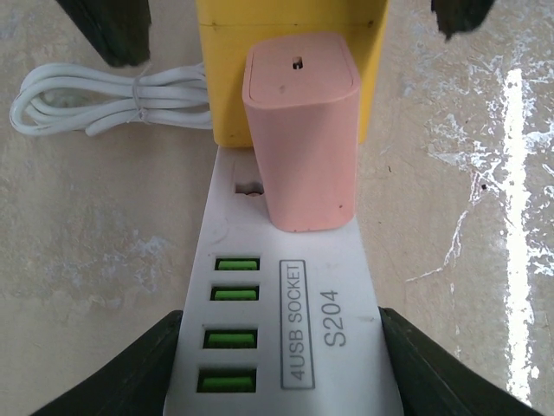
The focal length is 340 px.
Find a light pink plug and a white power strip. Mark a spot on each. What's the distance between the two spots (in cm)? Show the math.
Light pink plug: pixel (300, 87), depth ≈ 7.9 cm
White power strip: pixel (281, 337), depth ≈ 7.9 cm
Offset across the image ≈ 5.9 cm
Depth offset = 7.9 - 7.9 = 0.0 cm
Total distance = sqrt(offset across the image^2 + depth offset^2) = sqrt(5.9^2 + 0.0^2) = 5.9 cm
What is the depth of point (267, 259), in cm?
9.6
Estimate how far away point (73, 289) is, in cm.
26.1
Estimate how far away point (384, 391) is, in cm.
7.1
